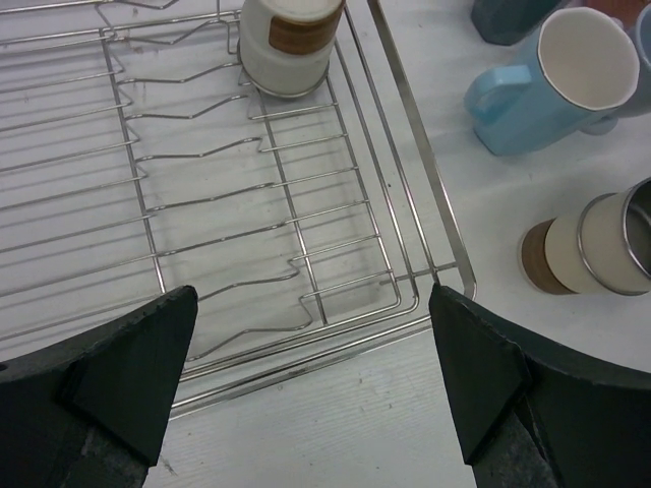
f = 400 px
If you measured straight from the point at (69, 80) to the point at (90, 73) with a ruler, what would you get in inches?
0.7 in.
the depth at the point at (69, 80) in inches?
12.9 in.
Who's farther from the camera here, the point at (90, 73) or the point at (590, 140)?
The point at (590, 140).
